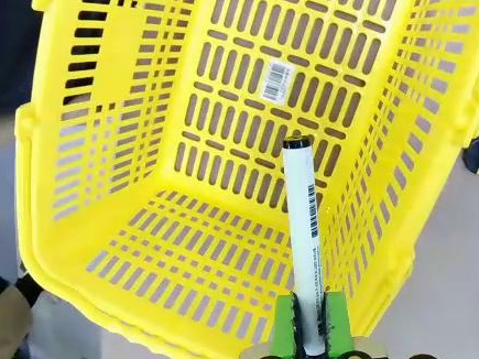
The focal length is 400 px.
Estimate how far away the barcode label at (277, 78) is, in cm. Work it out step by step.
Physical span ≈ 3.8 cm
Edge pixels: (271, 101), (282, 63)
Span in pixels = √((282 − 271)² + (101 − 63)²) = 40 px
Distance from the camera = focal length × physical span / span in pixels = 400 × 3.8 / 40 = 38.0 cm
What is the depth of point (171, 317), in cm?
29.2
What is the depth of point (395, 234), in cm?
21.7
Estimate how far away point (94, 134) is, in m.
0.29
